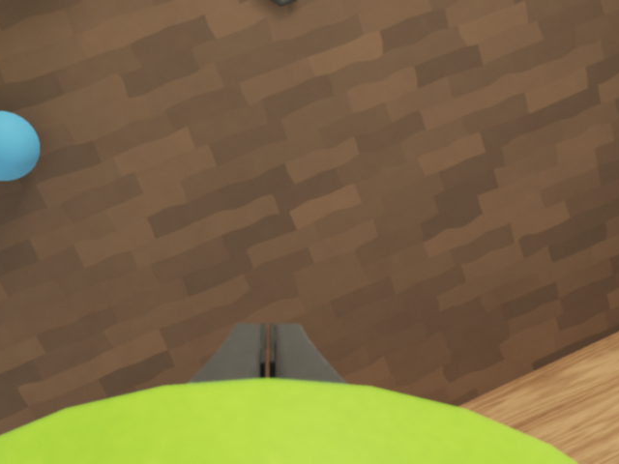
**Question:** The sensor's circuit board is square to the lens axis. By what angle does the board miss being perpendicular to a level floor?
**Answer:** roughly 72 degrees

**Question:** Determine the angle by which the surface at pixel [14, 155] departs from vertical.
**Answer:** roughly 53 degrees

